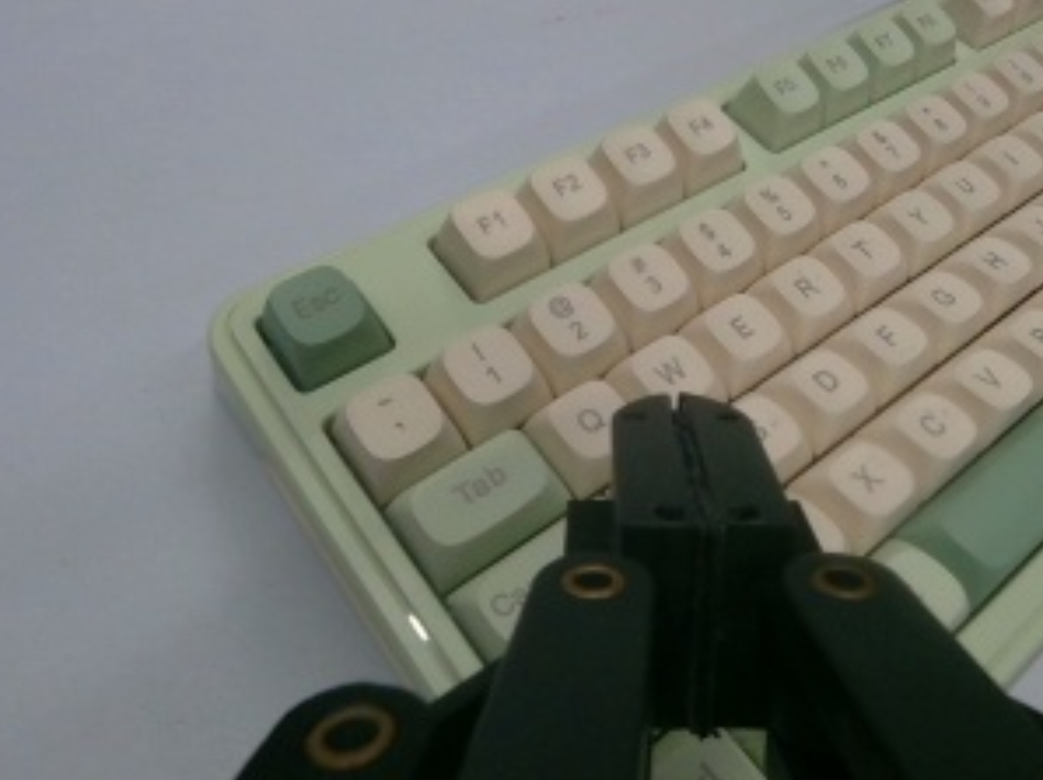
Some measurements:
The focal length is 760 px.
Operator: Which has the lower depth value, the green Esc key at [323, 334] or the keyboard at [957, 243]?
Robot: the green Esc key
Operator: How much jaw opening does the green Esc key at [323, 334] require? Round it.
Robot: about 2 centimetres
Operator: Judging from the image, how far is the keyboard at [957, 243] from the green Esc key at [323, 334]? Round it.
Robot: about 14 centimetres
